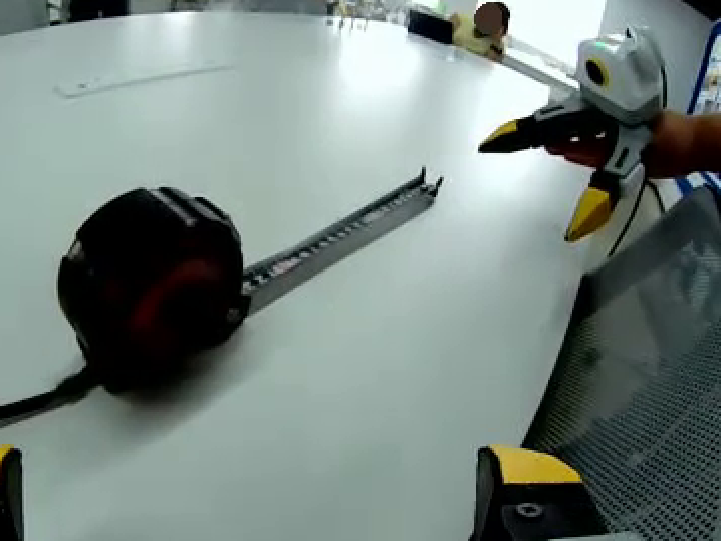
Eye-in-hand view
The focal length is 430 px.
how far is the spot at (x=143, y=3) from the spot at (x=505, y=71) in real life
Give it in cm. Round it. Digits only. 283
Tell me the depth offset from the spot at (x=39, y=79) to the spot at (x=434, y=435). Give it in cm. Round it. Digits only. -23
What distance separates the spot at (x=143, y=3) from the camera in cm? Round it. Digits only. 260
